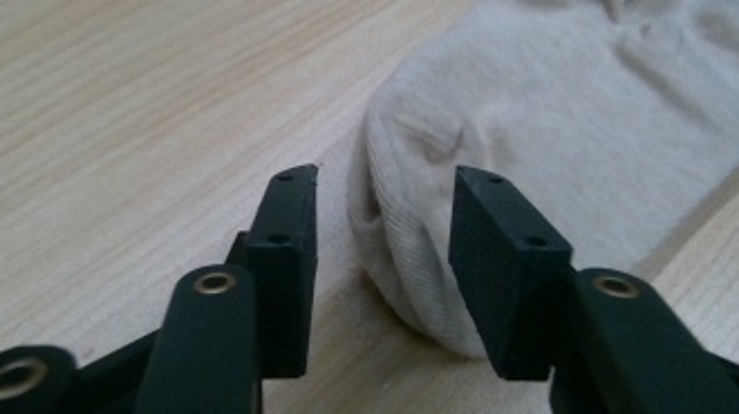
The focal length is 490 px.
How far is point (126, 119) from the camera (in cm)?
15.3
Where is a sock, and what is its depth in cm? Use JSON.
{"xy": [605, 79], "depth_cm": 14.7}
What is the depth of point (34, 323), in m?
0.12
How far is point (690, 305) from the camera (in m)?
0.12
